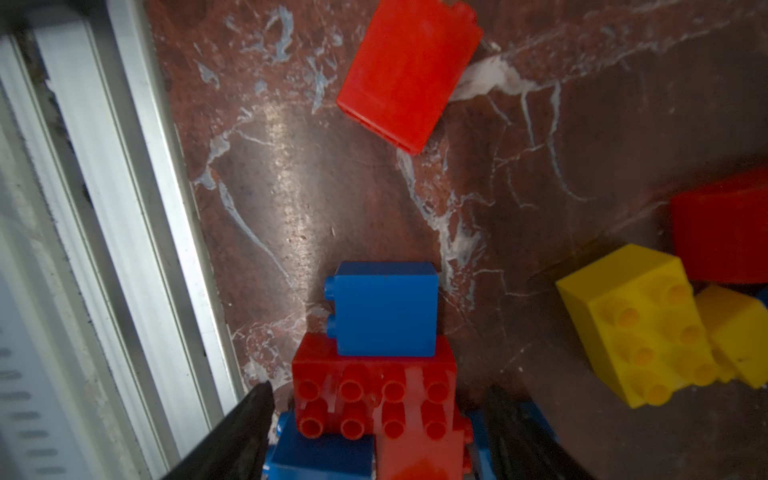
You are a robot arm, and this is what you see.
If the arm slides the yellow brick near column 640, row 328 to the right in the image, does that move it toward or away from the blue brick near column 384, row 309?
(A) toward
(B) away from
(B) away from
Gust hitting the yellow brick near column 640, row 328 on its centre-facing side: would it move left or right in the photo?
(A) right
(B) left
(A) right
